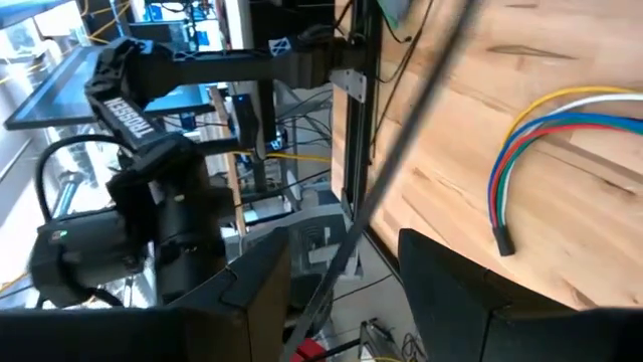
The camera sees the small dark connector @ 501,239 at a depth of 38.6 cm.
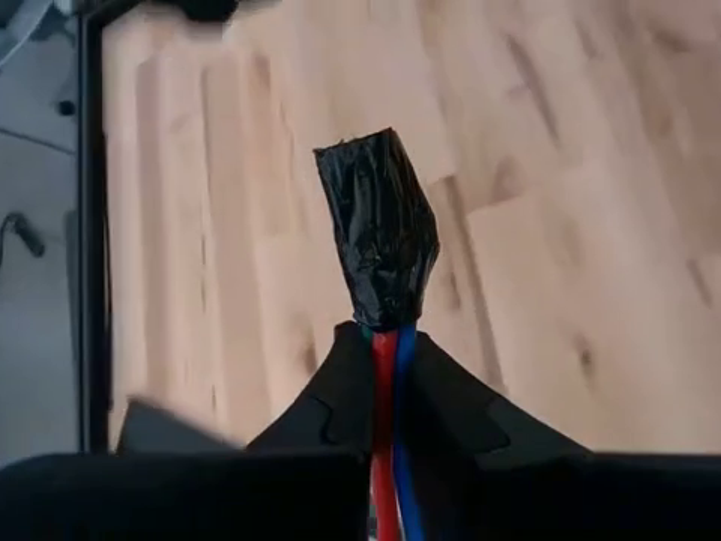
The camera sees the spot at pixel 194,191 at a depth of 45.8 cm.
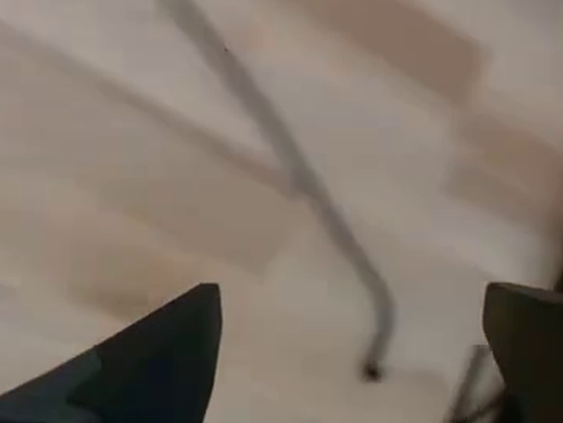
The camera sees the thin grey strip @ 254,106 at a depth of 20.5 cm.
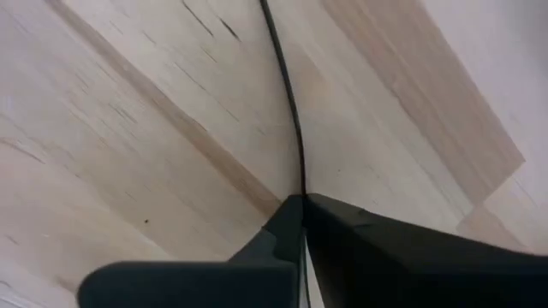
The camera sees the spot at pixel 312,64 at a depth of 8.9 cm.
